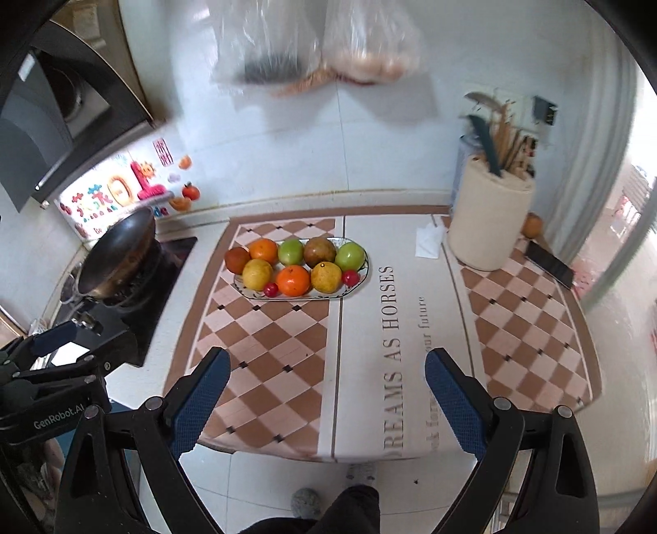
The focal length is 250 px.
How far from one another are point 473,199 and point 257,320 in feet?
1.520

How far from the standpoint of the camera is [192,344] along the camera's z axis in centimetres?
45.1

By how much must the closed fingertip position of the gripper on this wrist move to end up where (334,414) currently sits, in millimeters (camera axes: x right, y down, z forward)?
(11, 168, 216)

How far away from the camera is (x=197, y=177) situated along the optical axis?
0.591 metres

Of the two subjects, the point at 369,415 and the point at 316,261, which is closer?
the point at 369,415

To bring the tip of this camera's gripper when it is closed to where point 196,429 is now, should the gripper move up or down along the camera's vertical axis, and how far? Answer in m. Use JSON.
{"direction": "down", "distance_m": 0.022}

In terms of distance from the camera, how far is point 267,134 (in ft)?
1.650

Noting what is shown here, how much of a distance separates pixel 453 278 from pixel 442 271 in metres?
0.027

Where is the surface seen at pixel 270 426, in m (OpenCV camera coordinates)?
(-0.088, 0.231, 0.341)

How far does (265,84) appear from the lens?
326 mm

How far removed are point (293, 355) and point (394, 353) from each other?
0.170 m

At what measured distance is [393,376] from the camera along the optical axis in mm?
371

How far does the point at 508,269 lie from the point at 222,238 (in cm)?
71.8

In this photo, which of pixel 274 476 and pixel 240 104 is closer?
pixel 240 104

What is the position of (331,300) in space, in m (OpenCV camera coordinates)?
(0.009, 0.041, 0.475)

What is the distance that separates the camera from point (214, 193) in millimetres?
635

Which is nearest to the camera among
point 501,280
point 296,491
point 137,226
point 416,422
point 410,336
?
point 416,422

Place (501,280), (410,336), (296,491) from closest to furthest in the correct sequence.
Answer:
(410,336)
(501,280)
(296,491)

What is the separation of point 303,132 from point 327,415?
22.00 inches

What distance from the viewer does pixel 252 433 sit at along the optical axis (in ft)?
1.100

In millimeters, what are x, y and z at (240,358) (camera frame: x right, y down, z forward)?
(-157, 143, 423)

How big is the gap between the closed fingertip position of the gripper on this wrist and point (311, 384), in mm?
285

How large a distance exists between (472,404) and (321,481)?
1.118 metres

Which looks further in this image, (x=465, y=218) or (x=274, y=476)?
(x=274, y=476)

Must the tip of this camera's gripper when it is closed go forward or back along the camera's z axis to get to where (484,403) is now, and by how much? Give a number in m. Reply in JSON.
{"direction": "back", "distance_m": 0.059}

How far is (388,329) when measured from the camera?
1.392 feet

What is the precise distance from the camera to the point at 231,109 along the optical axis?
0.446 m
